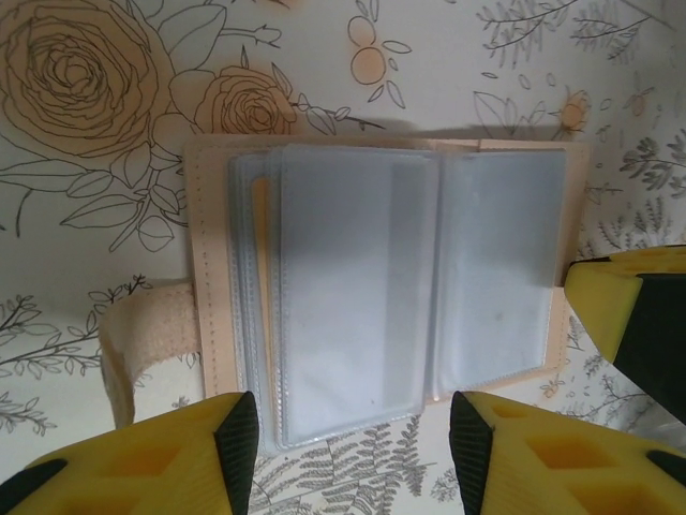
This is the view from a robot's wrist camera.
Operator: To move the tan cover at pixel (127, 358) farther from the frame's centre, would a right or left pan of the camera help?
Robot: right
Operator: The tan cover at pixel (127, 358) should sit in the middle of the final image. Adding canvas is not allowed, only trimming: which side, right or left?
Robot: right
